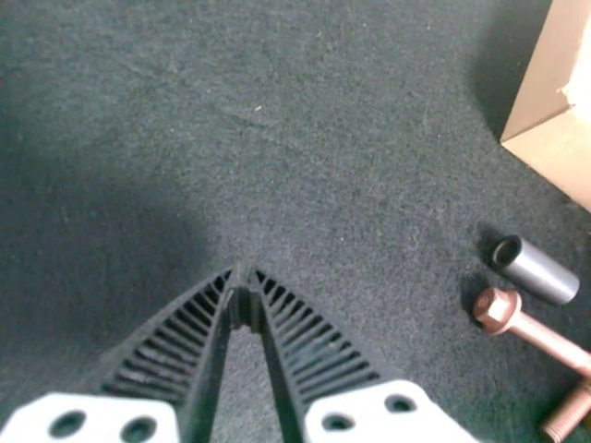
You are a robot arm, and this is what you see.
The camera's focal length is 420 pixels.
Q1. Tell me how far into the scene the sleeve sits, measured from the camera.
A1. 6.7 inches.

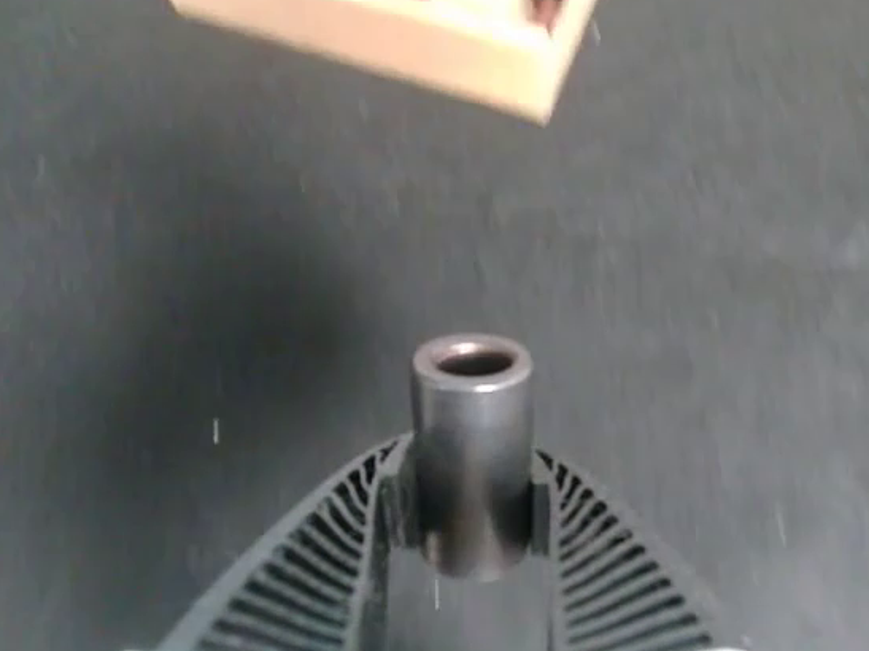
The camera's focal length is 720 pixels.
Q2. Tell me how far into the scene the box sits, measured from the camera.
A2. 10.1 inches.

